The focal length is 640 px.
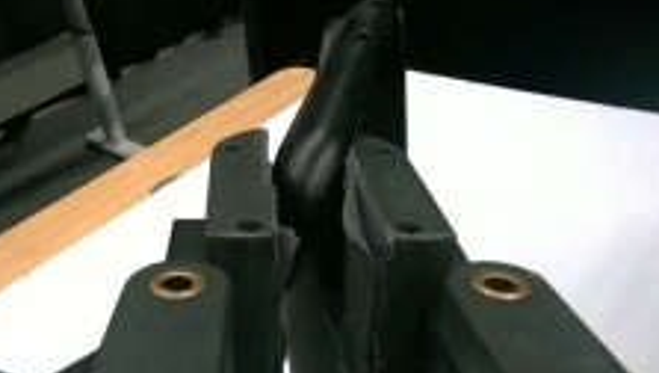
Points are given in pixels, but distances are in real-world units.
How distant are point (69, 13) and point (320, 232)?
1.789 m

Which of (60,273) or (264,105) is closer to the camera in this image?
(60,273)

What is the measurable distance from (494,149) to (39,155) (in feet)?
5.903

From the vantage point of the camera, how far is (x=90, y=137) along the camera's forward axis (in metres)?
1.955

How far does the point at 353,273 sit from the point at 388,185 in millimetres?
15

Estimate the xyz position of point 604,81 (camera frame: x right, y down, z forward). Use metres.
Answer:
(0.444, -0.170, 1.107)

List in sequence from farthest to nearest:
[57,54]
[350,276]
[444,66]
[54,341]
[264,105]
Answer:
[57,54], [444,66], [264,105], [54,341], [350,276]

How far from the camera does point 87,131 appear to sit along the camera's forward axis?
2.079m

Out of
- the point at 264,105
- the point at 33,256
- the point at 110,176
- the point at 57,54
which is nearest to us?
the point at 33,256

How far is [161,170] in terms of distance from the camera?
57.0cm

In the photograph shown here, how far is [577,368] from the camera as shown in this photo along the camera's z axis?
65mm

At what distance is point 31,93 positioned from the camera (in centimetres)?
172.8

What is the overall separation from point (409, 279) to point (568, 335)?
0.021 metres

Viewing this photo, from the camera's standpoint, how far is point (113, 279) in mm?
417

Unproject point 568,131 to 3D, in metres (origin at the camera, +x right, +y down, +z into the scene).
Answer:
(0.185, -0.042, 0.525)

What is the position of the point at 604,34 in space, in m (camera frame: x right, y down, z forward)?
(0.430, -0.240, 1.075)

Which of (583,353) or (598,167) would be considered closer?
(583,353)

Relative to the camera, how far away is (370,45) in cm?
15.1

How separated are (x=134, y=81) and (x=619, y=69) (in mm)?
1737

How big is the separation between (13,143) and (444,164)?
1.950 metres

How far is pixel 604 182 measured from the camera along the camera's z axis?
0.466 meters

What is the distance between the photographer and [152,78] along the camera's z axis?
2.357 metres

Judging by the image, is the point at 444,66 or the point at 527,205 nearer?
the point at 527,205
